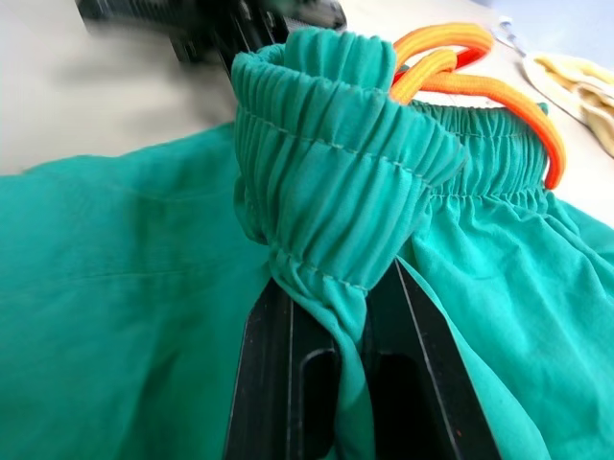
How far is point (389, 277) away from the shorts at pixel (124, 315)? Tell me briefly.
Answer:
Best guess: 3.3 inches.
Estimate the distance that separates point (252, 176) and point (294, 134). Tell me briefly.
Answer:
Best guess: 0.5 inches.
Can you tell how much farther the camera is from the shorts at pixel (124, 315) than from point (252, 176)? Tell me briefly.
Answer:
1.6 inches behind.
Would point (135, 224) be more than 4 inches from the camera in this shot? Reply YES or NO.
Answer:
YES
